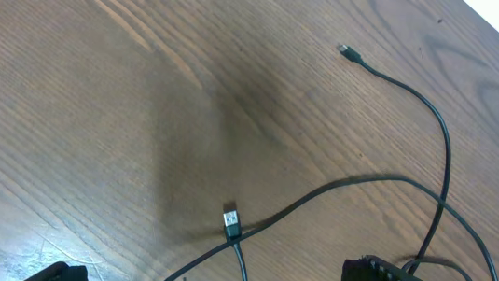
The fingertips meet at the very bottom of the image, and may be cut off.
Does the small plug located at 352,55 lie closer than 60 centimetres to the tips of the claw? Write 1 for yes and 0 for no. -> 1
